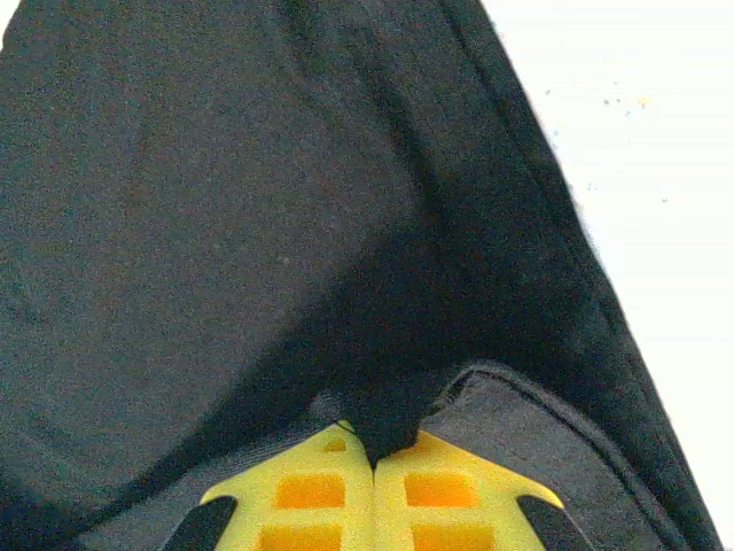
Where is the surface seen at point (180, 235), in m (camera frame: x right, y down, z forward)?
(-0.095, -0.022, 0.227)

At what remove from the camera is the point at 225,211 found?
0.207 metres

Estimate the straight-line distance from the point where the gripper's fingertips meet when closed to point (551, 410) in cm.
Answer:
6.8

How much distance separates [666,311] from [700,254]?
1.7 cm

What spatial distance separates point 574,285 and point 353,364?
0.087 metres

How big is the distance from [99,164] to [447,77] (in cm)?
21.7

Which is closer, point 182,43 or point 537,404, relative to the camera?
point 537,404

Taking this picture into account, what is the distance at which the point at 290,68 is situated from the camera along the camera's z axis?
17.7 cm

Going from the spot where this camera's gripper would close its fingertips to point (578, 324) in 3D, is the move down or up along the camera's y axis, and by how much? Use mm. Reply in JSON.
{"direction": "up", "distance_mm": 22}

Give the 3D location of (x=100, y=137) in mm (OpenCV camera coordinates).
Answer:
(-155, -82, 256)

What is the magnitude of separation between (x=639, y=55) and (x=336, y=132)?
0.099m

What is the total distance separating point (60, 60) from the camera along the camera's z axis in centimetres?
27.0

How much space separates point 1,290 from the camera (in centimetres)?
32.1

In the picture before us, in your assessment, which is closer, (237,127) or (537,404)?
(537,404)

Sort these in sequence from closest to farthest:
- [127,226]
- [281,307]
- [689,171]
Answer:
[689,171] < [281,307] < [127,226]

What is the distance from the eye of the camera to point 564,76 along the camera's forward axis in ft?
0.414

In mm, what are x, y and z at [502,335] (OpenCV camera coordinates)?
(43, 18, 145)

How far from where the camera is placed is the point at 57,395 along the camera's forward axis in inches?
11.93

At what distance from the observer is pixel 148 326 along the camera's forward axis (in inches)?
9.84

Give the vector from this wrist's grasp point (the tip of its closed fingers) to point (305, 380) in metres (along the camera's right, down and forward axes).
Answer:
(-0.028, 0.008, 0.100)

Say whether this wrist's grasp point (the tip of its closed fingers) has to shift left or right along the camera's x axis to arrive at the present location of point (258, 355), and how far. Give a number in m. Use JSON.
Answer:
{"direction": "left", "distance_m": 0.052}

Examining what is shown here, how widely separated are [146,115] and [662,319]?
24.4cm

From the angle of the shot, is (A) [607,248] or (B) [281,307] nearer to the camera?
(A) [607,248]

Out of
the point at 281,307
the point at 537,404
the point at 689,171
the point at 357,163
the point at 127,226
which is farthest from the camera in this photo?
the point at 127,226

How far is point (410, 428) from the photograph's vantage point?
0.272 ft

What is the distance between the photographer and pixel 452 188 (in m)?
0.148
